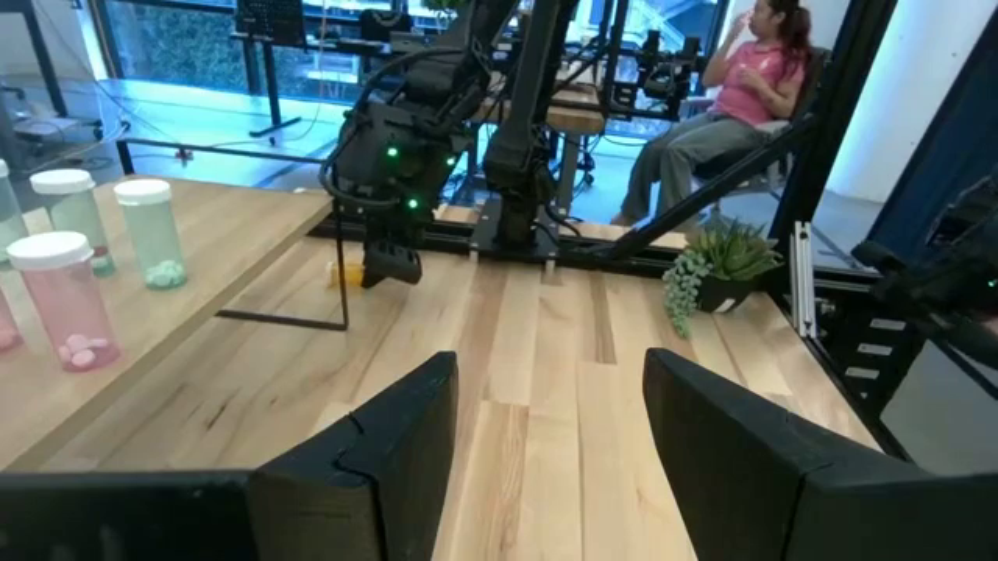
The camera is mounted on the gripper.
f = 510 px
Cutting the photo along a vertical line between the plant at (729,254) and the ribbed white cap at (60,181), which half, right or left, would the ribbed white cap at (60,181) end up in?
Left
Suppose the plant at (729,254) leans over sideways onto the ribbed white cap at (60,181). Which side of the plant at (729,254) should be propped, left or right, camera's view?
Left
